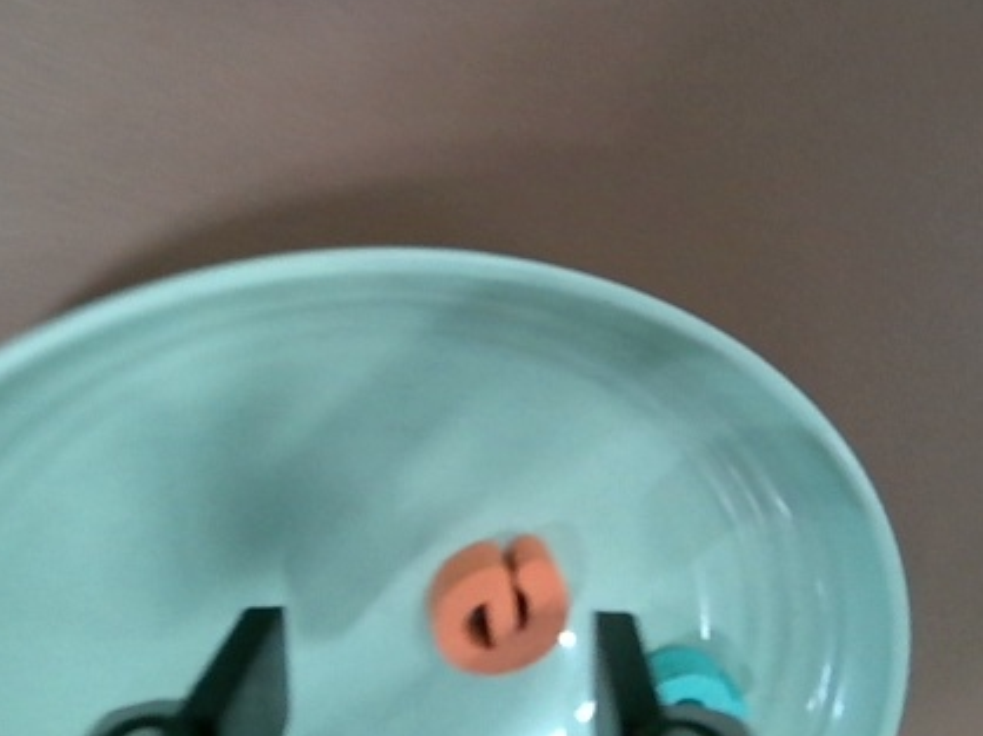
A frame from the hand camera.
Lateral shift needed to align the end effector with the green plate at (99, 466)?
left: 0.054 metres
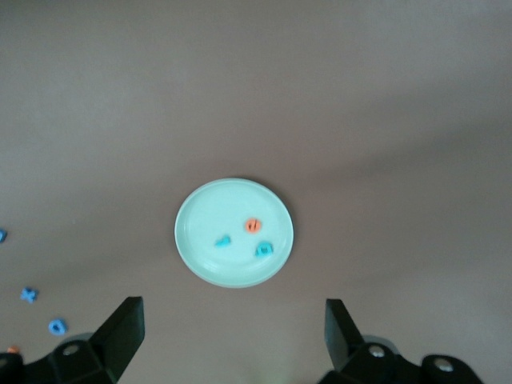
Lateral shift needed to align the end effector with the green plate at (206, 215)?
left: 0.072 metres
